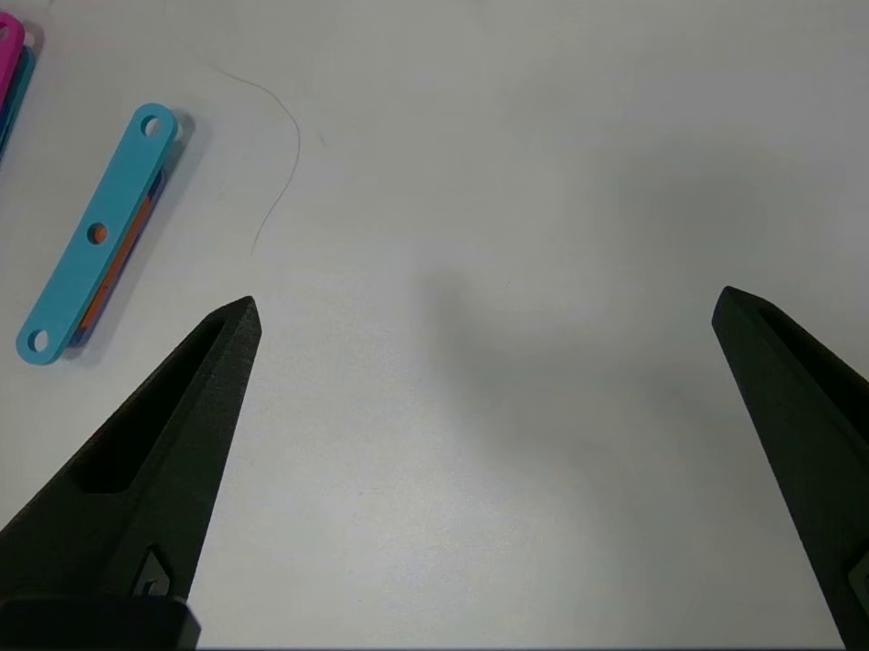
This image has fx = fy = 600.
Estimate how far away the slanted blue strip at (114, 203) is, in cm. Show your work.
Actual span ~ 11.7 cm
Edges: (31, 362), (165, 108)
Span in the image = sqrt((165 - 31)**2 + (362 - 108)**2) = 287 px
Depth = focal length * actual span / span in the image = 600 * 11.7 / 287 = 24.5 cm
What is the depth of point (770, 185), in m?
0.220
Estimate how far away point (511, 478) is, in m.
0.221
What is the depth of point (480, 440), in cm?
22.4
